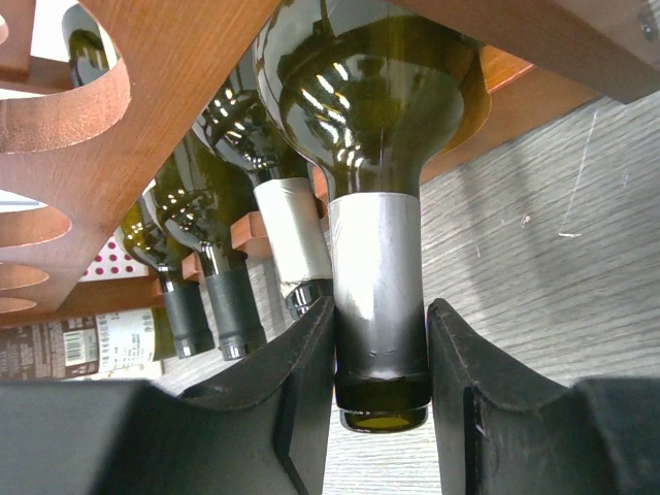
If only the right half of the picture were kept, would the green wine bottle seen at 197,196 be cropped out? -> Yes.
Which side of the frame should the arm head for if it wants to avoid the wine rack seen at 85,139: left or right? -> Right.
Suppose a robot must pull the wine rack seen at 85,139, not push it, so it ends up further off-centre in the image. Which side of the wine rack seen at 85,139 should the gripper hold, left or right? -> Left.
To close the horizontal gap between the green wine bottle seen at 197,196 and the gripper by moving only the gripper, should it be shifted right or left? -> Left.
